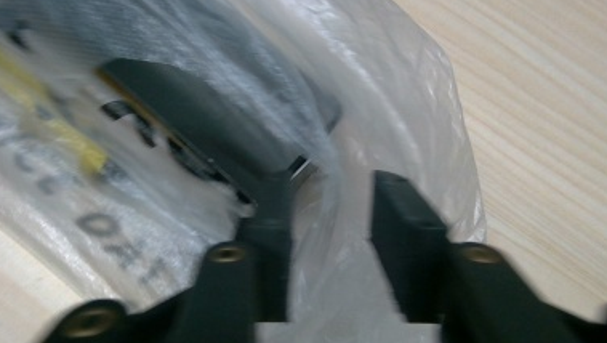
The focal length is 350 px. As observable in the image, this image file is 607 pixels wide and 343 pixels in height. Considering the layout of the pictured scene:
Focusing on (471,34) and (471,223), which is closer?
(471,223)

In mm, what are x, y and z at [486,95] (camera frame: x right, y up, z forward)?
(103, 43, 197)

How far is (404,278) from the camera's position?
7.7cm

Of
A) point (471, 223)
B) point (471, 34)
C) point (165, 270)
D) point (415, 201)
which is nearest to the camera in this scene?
point (415, 201)

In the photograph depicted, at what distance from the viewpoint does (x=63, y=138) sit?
16.5 centimetres

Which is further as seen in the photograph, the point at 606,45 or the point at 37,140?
the point at 606,45

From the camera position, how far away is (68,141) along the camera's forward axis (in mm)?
165

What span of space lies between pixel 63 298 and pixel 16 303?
2.0 cm

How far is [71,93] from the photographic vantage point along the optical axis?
0.545 ft

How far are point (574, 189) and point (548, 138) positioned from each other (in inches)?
1.21

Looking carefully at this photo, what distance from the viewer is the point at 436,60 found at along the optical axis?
0.654 feet

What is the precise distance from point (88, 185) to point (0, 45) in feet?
0.260

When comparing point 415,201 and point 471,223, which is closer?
point 415,201

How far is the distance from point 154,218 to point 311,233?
0.074 m

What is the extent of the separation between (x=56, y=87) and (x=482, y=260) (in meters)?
0.191

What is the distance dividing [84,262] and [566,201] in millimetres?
241

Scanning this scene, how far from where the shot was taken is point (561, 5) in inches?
8.58

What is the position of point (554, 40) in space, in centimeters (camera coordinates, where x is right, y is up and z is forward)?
(15.2, 7.9, 21.1)

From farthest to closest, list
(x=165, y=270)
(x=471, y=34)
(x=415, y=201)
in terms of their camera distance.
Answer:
(x=471, y=34), (x=165, y=270), (x=415, y=201)

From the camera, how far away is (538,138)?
0.194m

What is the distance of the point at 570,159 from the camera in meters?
0.192

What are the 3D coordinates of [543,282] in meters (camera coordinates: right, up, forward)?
(0.121, -0.056, 0.174)

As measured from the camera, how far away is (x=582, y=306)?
0.173 m
